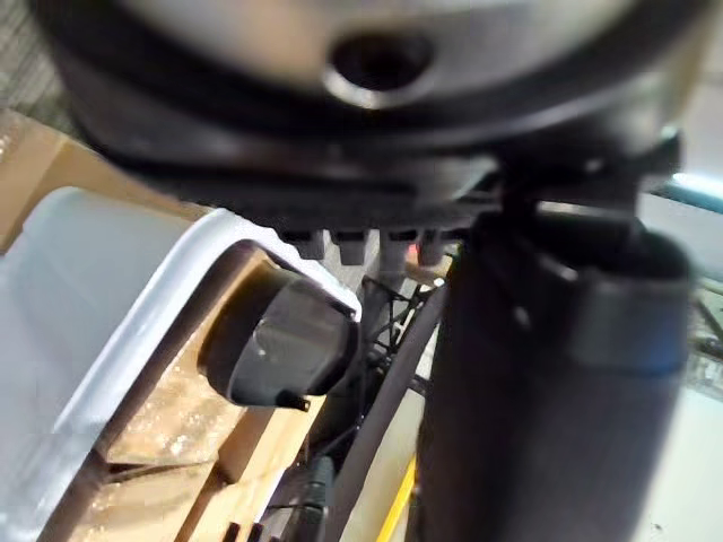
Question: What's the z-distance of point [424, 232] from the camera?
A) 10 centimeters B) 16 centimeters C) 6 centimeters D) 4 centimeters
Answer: A)

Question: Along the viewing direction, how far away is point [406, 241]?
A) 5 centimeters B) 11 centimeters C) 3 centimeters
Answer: B)

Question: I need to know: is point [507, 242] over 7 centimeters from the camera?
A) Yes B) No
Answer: B)

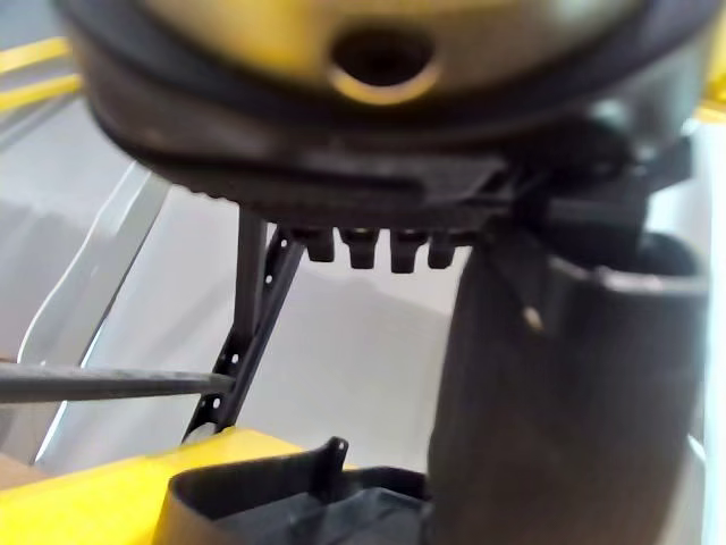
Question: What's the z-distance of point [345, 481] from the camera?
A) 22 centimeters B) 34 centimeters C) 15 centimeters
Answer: A)

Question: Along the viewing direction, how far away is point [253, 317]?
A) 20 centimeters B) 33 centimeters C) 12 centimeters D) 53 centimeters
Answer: D)

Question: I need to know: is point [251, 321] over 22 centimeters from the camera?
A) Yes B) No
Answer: A)

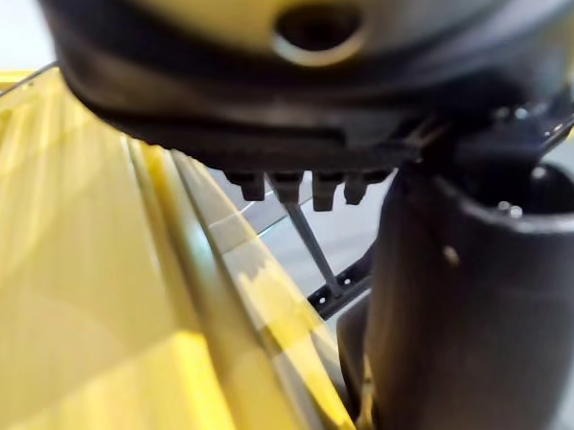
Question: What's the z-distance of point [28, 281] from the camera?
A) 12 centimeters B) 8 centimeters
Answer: B)

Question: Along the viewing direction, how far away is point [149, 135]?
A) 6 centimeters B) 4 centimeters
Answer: A)

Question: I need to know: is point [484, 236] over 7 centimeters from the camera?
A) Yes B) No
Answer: B)

